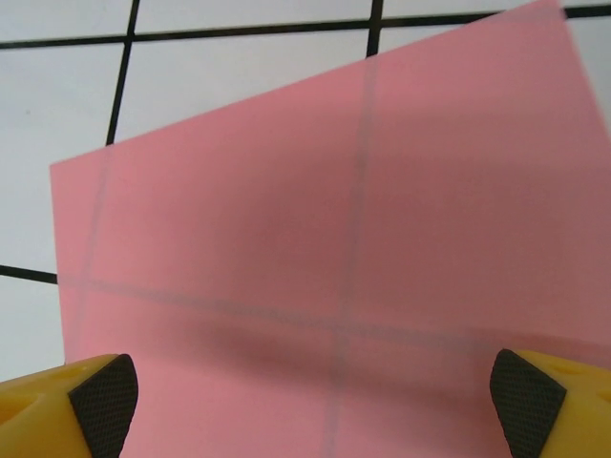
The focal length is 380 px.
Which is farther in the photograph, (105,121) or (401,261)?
(105,121)

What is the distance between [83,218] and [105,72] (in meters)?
0.06

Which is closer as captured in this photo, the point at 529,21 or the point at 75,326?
the point at 529,21

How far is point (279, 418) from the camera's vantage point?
11.7cm

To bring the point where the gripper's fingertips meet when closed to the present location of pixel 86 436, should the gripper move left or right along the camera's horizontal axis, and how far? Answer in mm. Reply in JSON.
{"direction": "left", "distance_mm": 46}

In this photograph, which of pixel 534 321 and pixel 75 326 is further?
pixel 75 326

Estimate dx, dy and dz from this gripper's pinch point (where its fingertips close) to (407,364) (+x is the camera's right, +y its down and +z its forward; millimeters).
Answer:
(28, 4, 16)

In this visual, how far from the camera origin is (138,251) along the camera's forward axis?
0.14 metres

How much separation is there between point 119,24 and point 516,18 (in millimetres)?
149

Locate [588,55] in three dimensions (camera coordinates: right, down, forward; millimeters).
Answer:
(81, -51, 107)

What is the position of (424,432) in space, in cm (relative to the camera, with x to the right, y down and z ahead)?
(3.4, 5.6, 10.6)

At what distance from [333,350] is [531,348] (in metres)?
0.06

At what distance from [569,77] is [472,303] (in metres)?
0.07

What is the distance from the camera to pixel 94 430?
7.8 centimetres

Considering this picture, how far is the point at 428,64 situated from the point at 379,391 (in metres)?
0.10

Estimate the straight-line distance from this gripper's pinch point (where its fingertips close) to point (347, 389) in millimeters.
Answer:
26

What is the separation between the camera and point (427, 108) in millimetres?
117

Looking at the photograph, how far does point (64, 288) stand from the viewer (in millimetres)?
145

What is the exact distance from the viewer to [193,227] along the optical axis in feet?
0.44

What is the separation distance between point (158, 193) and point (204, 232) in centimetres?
2.5

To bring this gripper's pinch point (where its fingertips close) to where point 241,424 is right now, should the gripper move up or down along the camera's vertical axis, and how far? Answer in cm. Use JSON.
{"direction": "down", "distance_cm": 2.7}

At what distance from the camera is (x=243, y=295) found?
12.5cm

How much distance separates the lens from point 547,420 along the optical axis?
0.07 m

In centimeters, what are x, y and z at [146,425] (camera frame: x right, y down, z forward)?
(-5.4, 6.6, 12.8)

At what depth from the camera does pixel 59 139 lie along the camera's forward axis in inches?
6.12
